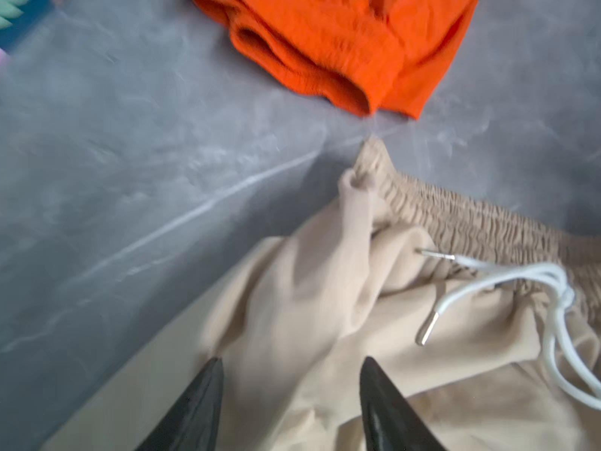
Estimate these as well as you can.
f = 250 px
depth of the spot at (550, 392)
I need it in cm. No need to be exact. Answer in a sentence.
The z-distance from the camera to the spot at (550, 392) is 15 cm.
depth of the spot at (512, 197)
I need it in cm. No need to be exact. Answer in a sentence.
The z-distance from the camera to the spot at (512, 197) is 22 cm.
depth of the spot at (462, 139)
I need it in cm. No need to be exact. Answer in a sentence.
The z-distance from the camera to the spot at (462, 139) is 23 cm.
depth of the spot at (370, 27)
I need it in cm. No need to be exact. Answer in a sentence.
The z-distance from the camera to the spot at (370, 27) is 20 cm.
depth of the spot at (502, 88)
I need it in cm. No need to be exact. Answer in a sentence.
The z-distance from the camera to the spot at (502, 88) is 25 cm.
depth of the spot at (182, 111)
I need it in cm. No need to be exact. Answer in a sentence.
The z-distance from the camera to the spot at (182, 111) is 22 cm.
